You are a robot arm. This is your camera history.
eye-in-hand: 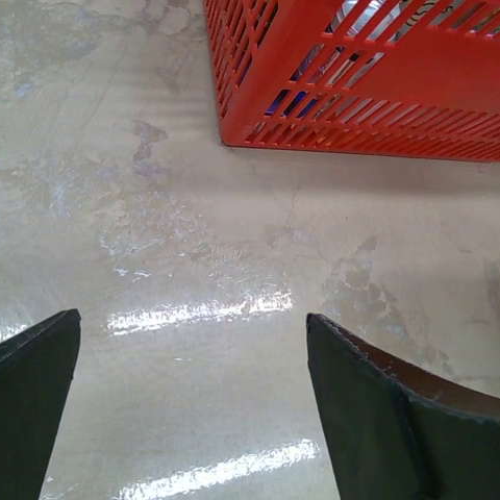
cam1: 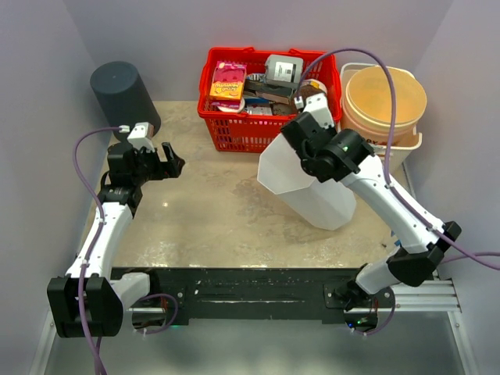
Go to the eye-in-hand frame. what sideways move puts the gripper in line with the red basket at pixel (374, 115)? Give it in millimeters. right: 146
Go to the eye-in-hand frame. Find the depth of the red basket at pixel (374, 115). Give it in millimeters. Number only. 344
